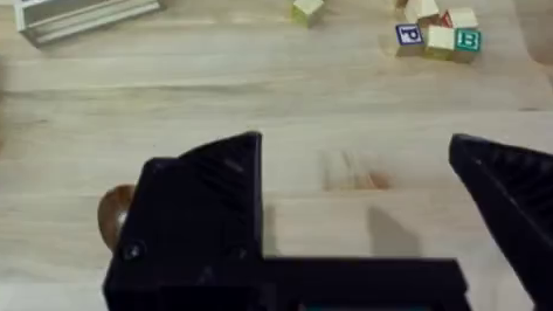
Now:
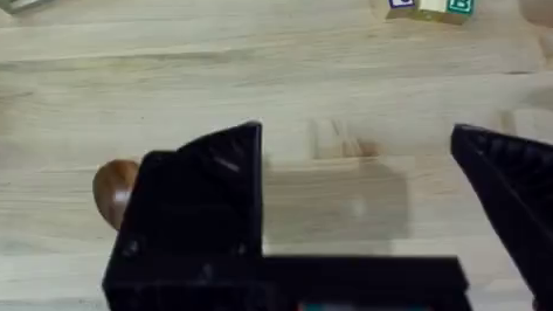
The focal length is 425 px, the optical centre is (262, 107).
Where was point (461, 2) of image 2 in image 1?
[468, 41]
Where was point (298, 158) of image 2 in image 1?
[309, 189]
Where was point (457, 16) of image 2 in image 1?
[466, 54]
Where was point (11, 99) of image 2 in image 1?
[26, 126]
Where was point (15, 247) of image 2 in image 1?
[12, 274]
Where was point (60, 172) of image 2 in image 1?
[66, 198]
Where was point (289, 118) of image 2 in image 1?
[300, 149]
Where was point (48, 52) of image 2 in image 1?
[68, 82]
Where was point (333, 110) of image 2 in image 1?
[345, 142]
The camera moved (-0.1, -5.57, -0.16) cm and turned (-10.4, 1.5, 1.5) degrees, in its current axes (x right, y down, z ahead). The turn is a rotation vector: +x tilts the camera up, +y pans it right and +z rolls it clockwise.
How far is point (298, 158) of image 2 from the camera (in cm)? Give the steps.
In image 1: (309, 189)
Lens distortion: small
Corrected for the turn = (309, 189) rotated by (10.4, -1.5, -1.5) degrees = (298, 110)
Shift in y = 110 − 158 = -48 px
Pixels from centre = 110 − 107 = 3 px
Depth = (focal length × move down − pixels from centre × move ahead) / shift = (425 × (-5.57) − 3 × (-0.16)) / (-48) = (-2367.25 − (-0.48)) / (-48) = -2366.77 / (-48) = 49.3 cm
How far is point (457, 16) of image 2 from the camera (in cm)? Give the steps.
In image 1: (466, 54)
Lens distortion: small
Corrected for the turn = (466, 54) rotated by (10.4, -1.5, -1.5) degrees = (458, -31)
Shift in y = -31 − 16 = -47 px
Pixels from centre = -31 − 107 = -138 px
Depth = (focal length × move down − pixels from centre × move ahead) / shift = (425 × (-5.57) − (-138) × (-0.16)) / (-47) = (-2367.25 − 22.08) / (-47) = -2389.33 / (-47) = 50.8 cm
